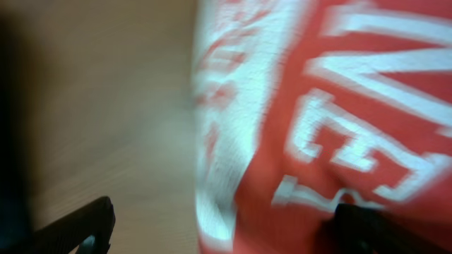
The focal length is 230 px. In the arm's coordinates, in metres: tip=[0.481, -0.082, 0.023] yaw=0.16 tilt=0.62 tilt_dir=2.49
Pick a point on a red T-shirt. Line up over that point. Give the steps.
Red T-shirt: pixel (322, 77)
Spot straight below the gripper: (249, 189)
Offset right in the picture ≈ 0.036 m
Offset up in the picture ≈ 0.057 m
Picture right, in the arm's axes = (cos(yaw), sin(yaw)) = (cos(0.16), sin(0.16)) = (0.987, 0.159)
Picture up, in the arm's axes = (-sin(yaw), cos(yaw)) = (-0.159, 0.987)
Move = offset right * picture right + offset up * picture up = 0.036 * (0.987, 0.159) + 0.057 * (-0.159, 0.987) = (0.026, 0.062) m
Target = tip + move = (0.481, -0.082) + (0.026, 0.062) = (0.507, -0.020) m
Length of the move = sqrt(0.026^2 + 0.062^2) = 0.067 m
Lined up before moving (within 0.02 m)? 0.067 >= 0.02, so no
